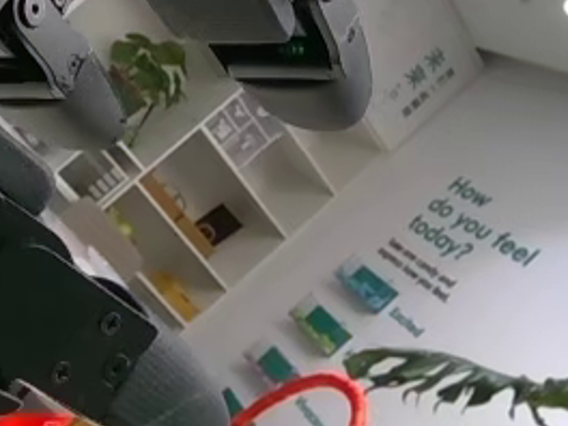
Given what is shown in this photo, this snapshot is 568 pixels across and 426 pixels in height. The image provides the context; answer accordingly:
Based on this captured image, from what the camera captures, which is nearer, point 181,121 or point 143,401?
point 143,401

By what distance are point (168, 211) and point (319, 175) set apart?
79.0 centimetres

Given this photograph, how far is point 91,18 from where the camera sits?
3.926 metres

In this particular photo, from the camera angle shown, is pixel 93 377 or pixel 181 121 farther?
pixel 181 121

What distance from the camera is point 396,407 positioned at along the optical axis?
11.202 ft

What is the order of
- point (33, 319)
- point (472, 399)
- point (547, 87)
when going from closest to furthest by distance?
1. point (33, 319)
2. point (472, 399)
3. point (547, 87)

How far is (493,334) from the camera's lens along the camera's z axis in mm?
3405

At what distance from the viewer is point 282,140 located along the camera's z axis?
4.411 meters

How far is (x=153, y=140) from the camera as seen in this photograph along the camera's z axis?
4169 mm

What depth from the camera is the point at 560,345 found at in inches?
126.74

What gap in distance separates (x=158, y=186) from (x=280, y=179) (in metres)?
0.646

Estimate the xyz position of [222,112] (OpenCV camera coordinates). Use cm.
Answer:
(-30.9, -50.2, 423.2)

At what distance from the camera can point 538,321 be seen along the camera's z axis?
3.335 meters

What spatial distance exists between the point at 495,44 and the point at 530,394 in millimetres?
2539

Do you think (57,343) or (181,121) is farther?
(181,121)

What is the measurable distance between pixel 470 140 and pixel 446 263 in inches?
28.50

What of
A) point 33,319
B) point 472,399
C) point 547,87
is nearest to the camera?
point 33,319

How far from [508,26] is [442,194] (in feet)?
2.920

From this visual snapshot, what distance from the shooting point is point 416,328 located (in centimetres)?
361.8

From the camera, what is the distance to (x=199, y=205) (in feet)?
14.439

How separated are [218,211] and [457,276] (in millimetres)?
1343

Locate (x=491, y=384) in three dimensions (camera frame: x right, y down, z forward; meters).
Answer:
(0.508, 0.417, 2.205)

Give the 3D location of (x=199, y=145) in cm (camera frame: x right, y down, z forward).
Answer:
(-43.2, -34.5, 428.4)
